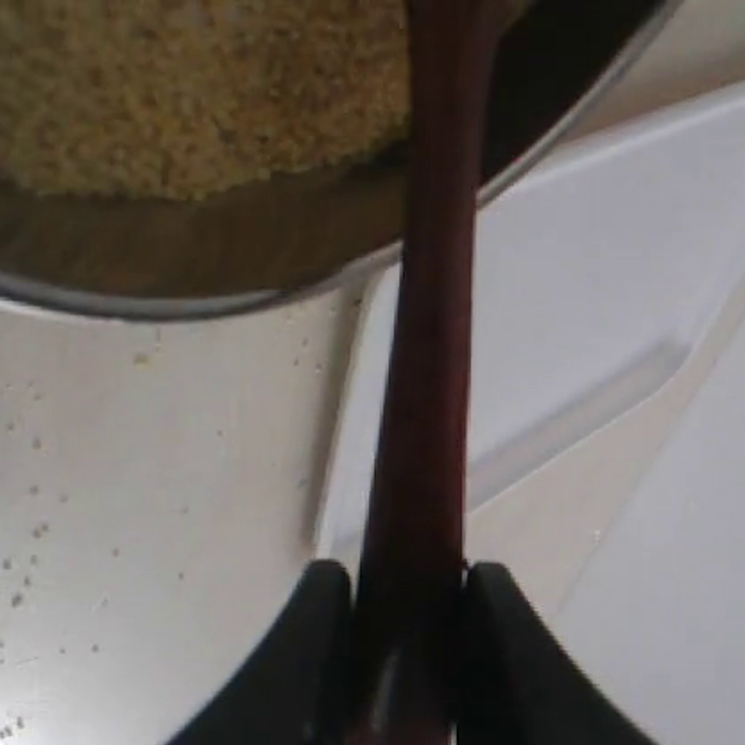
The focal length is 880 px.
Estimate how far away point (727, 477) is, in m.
0.588
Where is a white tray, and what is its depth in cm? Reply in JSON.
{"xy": [618, 249], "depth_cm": 34.1}
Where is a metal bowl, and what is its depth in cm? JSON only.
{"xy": [267, 242], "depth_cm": 11.3}
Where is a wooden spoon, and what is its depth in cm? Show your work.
Location: (411, 573)
Edges: (383, 405), (467, 412)
Size in pixels = sqrt((467 - 383)^2 + (412 - 405)^2) = 84 px
True size ≈ 1.1 cm
Depth = focal length * true size / size in pixels = 880 * 1.1 / 84 = 11.5 cm
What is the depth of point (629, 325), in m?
0.407
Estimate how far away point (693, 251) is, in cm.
39.9
